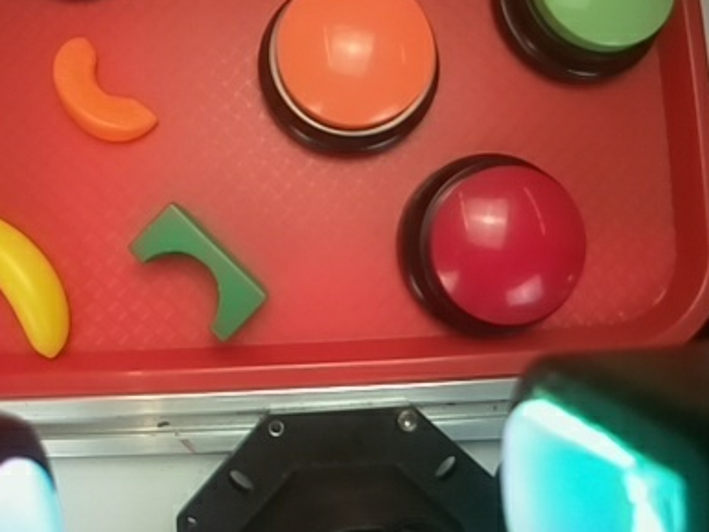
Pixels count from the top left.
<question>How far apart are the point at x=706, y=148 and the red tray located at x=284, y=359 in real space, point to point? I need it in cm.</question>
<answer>Roughly 23.5 centimetres</answer>
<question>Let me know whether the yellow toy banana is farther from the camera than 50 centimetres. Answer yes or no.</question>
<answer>No</answer>
